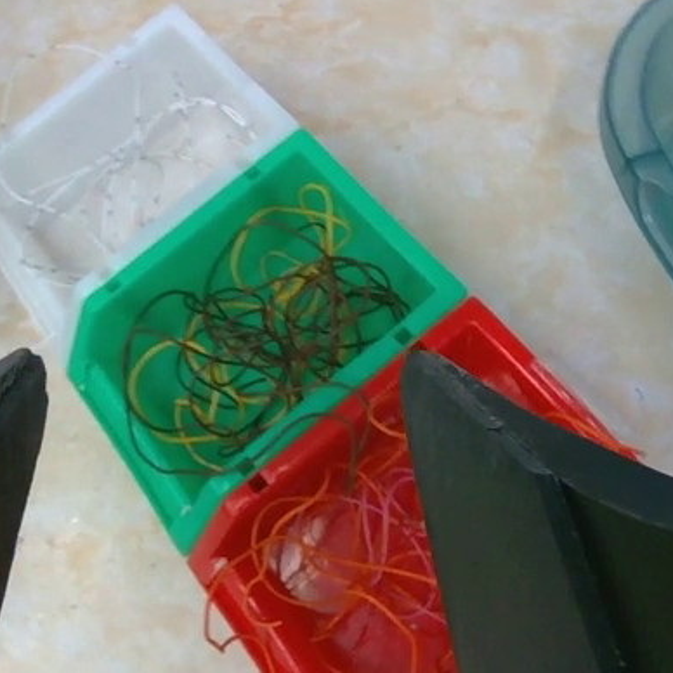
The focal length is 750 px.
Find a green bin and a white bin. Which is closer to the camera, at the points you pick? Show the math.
Green bin: at (101, 318), depth ≈ 37.4 cm
White bin: at (118, 155), depth ≈ 47.2 cm
Comparison: 37.4 < 47.2
Closer to the camera: green bin
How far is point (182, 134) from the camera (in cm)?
48.5
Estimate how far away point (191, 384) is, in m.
0.383
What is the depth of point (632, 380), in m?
0.369
